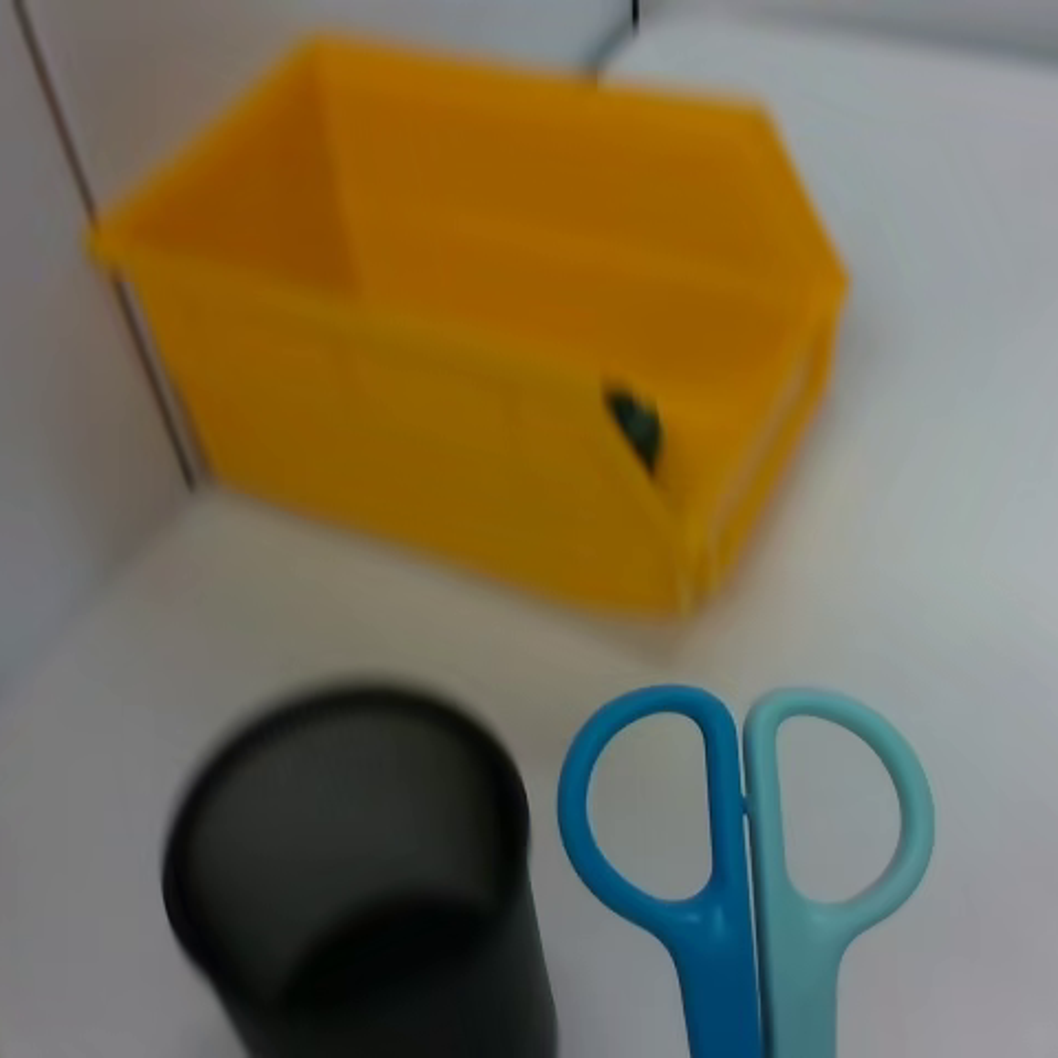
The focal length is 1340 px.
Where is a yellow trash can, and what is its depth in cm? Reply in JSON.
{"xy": [488, 318], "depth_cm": 55.4}
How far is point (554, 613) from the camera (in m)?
0.47
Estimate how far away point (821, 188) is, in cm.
62.2
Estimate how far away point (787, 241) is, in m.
0.47
